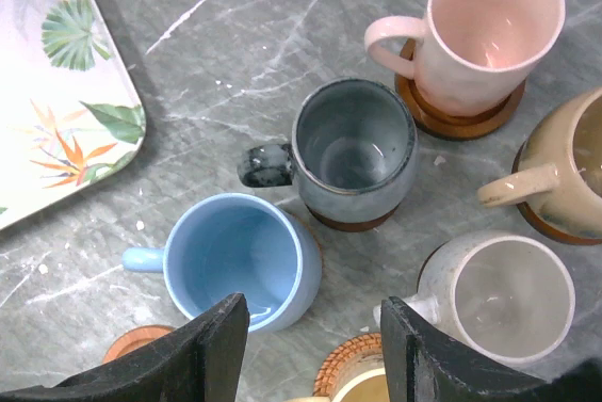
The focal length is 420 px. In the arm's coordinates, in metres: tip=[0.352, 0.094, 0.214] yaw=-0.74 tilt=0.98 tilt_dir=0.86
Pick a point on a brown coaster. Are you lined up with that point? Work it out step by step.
Brown coaster: at (434, 122)
Going straight down, the gripper lands at: (338, 297)
Error right in the picture ≈ 0.082 m
Error up in the picture ≈ 0.146 m
Picture right, in the arm's axes = (cos(yaw), sin(yaw)) = (cos(-0.74), sin(-0.74)) = (0.738, -0.674)
Picture up, in the arm's axes = (-sin(yaw), cos(yaw)) = (0.674, 0.738)
Move = error right × picture right + error up × picture up = 0.082 × (0.738, -0.674) + 0.146 × (0.674, 0.738) = (0.159, 0.052) m
Goal = tip + move = (0.352, 0.094) + (0.159, 0.052) = (0.511, 0.146) m
Length of the move = √(0.159² + 0.052²) = 0.167 m
Lined up (within 0.02 m)? 0.167 ≥ 0.02, so no
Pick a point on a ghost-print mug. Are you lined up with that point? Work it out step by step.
Ghost-print mug: at (348, 160)
Going straight down, the gripper lands at: (338, 297)
Error right in the picture ≈ 0.009 m
Error up in the picture ≈ 0.114 m
Picture right, in the arm's axes = (cos(yaw), sin(yaw)) = (cos(-0.74), sin(-0.74)) = (0.738, -0.674)
Picture up, in the arm's axes = (-sin(yaw), cos(yaw)) = (0.674, 0.738)
Move = error right × picture right + error up × picture up = 0.009 × (0.738, -0.674) + 0.114 × (0.674, 0.738) = (0.083, 0.078) m
Goal = tip + move = (0.352, 0.094) + (0.083, 0.078) = (0.435, 0.172) m
Length of the move = √(0.083² + 0.078²) = 0.114 m
Lined up (within 0.02 m)? 0.114 ≥ 0.02, so no
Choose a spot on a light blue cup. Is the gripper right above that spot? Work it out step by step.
Light blue cup: at (234, 244)
Going straight down, the gripper lands at: (338, 297)
Error right in the picture ≈ -0.086 m
Error up in the picture ≈ 0.044 m
Picture right, in the arm's axes = (cos(yaw), sin(yaw)) = (cos(-0.74), sin(-0.74)) = (0.738, -0.674)
Picture up, in the arm's axes = (-sin(yaw), cos(yaw)) = (0.674, 0.738)
Move = error right × picture right + error up × picture up = -0.086 × (0.738, -0.674) + 0.044 × (0.674, 0.738) = (-0.034, 0.090) m
Goal = tip + move = (0.352, 0.094) + (-0.034, 0.090) = (0.318, 0.184) m
Length of the move = √((-0.034)² + 0.090²) = 0.096 m
Lined up (within 0.02 m)? 0.096 ≥ 0.02, so no
